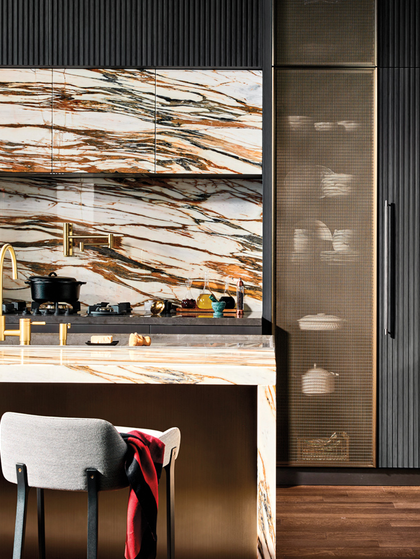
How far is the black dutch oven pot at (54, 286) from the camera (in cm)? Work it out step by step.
Endpoints: (27, 281), (83, 282)
Actual size ≈ 31.8 cm
Apparent size = sqrt((83 - 27)^2 + (282 - 281)^2) = 56 px
Focal length ≈ 730 px
Distance from the camera = focal length * actual size / apparent size = 730 * 31.8 / 56 = 414.5 cm
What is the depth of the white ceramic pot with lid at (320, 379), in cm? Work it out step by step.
Endpoints: (301, 377), (337, 377)
Actual size ≈ 19.8 cm
Apparent size = 337 - 301 = 36 px
Distance from the camera = focal length * actual size / apparent size = 730 * 19.8 / 36 = 401.5 cm
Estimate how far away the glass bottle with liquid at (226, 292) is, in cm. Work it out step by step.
Endpoints: (225, 276), (234, 311)
Actual size ≈ 21.7 cm
Apparent size = sqrt((234 - 225)^2 + (311 - 276)^2) = 36 px
Distance from the camera = focal length * actual size / apparent size = 730 * 21.7 / 36 = 440.0 cm
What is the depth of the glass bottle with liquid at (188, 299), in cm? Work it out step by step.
Endpoints: (188, 278), (187, 310)
Actual size ≈ 19.5 cm
Apparent size = sqrt((188 - 187)^2 + (310 - 278)^2) = 32 px
Distance from the camera = focal length * actual size / apparent size = 730 * 19.5 / 32 = 444.8 cm
